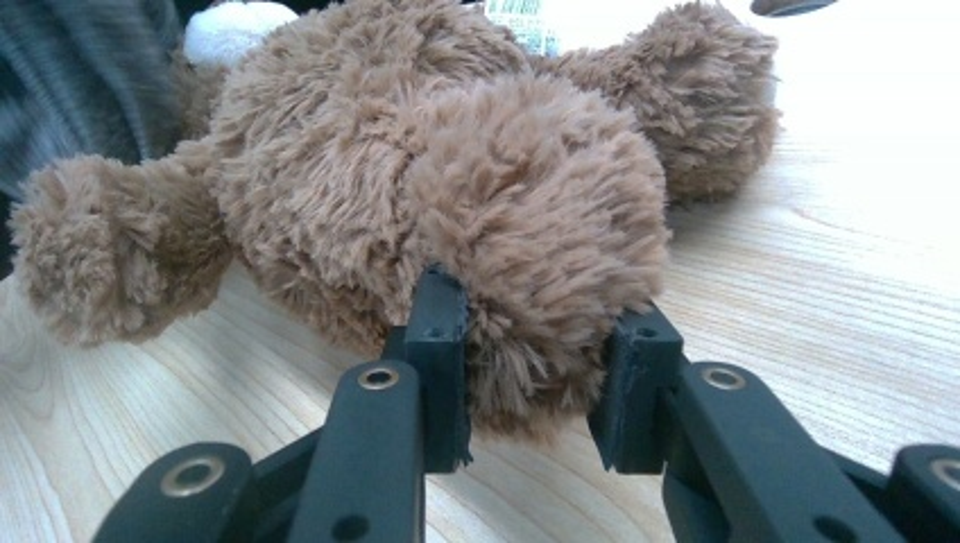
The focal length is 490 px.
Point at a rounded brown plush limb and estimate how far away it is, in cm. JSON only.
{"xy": [121, 263], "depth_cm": 15.2}
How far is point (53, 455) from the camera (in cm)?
24.5
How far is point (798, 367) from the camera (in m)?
0.143
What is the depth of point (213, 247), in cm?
17.4
